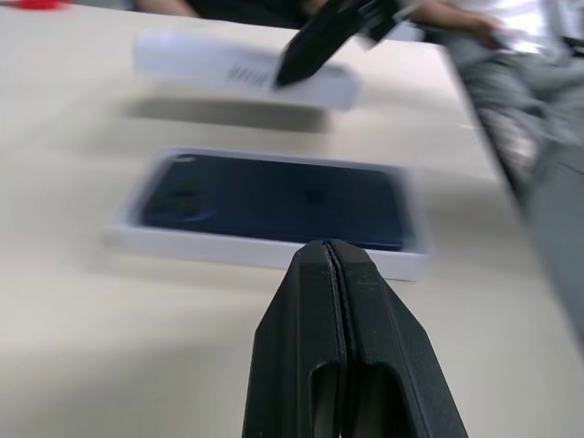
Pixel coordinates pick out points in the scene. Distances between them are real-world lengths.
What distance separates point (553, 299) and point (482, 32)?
3.516ft

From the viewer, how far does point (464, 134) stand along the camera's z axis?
34.7 cm

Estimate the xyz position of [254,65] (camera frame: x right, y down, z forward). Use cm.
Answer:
(-3.0, -12.1, 27.9)

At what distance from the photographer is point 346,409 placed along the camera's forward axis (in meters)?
0.062

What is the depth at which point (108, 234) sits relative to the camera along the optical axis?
0.674 feet

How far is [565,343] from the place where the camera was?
0.584ft

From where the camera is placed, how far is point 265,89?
289mm

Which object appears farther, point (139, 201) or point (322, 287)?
point (139, 201)

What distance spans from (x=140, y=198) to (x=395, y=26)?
217 mm

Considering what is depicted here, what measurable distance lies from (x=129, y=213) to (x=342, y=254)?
6.31 inches

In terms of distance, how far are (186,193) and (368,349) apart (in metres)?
0.177

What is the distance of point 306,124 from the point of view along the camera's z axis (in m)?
0.322

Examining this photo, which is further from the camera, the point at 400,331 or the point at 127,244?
the point at 127,244

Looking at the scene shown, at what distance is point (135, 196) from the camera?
212mm

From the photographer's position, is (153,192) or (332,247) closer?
(332,247)

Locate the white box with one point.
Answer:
(273, 258)

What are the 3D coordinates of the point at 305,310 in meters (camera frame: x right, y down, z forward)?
(0.002, 0.017, 0.066)

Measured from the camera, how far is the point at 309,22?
0.265 metres
